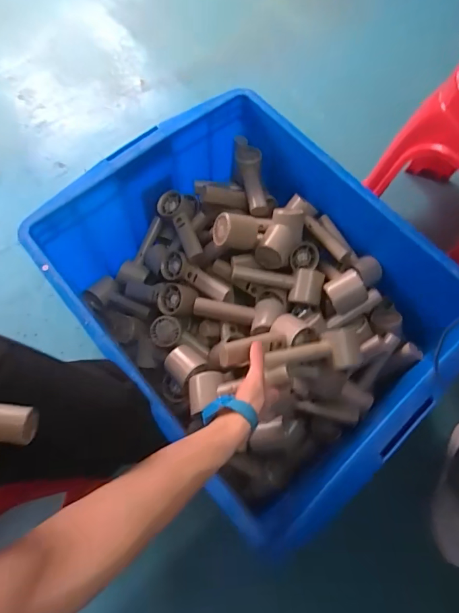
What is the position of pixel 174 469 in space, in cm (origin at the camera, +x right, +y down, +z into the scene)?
(-5.1, 15.1, 38.3)

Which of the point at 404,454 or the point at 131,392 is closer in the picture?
the point at 131,392

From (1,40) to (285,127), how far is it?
116.0 cm

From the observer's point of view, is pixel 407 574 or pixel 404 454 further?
pixel 404 454

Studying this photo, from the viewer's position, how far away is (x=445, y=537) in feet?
2.470

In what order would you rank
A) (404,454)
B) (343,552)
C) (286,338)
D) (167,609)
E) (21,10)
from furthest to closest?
(21,10) > (404,454) > (343,552) > (167,609) > (286,338)

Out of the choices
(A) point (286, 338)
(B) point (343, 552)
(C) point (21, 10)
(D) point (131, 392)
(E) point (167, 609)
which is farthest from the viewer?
(C) point (21, 10)

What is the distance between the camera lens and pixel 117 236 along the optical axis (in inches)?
32.79

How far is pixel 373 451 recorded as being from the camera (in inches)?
20.44

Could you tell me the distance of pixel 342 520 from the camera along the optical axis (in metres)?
0.851

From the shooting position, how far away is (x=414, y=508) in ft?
2.712

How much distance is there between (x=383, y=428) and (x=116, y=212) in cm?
61.4

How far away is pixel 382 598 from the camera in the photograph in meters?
0.720

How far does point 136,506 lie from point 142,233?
59.9 centimetres

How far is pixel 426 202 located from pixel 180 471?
972mm

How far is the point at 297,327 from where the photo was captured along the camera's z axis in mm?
643

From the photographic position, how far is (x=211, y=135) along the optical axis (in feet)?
2.507

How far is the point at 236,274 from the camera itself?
2.281 feet

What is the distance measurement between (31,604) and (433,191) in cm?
114.3

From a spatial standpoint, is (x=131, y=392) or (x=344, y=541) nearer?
(x=131, y=392)

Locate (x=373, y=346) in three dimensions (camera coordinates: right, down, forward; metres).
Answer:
(0.235, 0.065, 0.657)

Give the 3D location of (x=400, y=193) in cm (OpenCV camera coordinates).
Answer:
(46.2, -30.4, 106.9)

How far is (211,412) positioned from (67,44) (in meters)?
1.335
